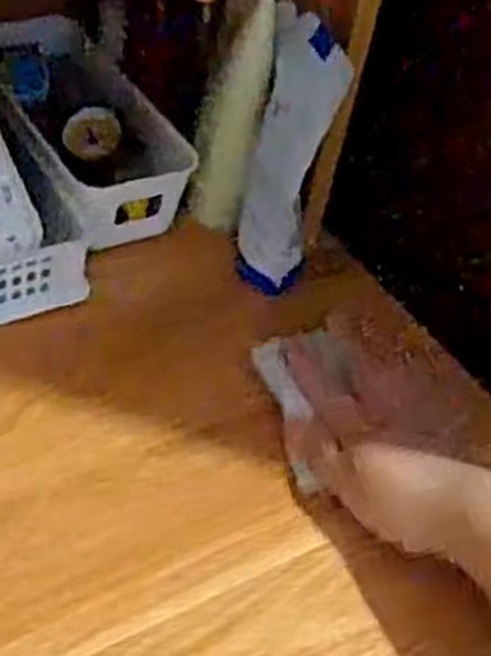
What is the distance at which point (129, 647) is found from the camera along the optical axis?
0.47 metres

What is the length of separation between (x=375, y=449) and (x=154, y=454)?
12.0 cm

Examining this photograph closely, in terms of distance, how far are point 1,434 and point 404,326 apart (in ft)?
0.80

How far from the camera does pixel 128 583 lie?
1.608ft

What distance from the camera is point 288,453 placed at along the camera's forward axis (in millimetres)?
546

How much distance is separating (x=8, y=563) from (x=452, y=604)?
0.21m

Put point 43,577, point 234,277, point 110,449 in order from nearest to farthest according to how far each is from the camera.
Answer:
point 43,577 → point 110,449 → point 234,277

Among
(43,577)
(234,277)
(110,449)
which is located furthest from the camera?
(234,277)

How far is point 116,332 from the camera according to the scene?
59.7cm

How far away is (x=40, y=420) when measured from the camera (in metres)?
0.55

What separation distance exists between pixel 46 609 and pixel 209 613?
7.7cm

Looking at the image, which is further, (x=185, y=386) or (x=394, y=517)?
(x=185, y=386)

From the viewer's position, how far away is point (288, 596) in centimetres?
49.3

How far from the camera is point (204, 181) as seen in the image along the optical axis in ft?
2.10

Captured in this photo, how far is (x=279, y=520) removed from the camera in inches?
20.54

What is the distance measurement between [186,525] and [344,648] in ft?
0.32

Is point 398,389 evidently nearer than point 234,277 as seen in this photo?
Yes

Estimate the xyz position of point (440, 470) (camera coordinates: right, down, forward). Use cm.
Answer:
(9.3, 6.7, 49.0)

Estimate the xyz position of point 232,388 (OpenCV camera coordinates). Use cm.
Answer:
(-0.8, 3.4, 57.7)

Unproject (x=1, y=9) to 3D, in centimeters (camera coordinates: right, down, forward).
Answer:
(-17.0, -22.2, 66.7)

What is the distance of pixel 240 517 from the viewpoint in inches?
20.53

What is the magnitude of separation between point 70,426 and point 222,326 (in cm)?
11.3

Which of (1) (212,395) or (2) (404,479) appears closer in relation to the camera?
(2) (404,479)
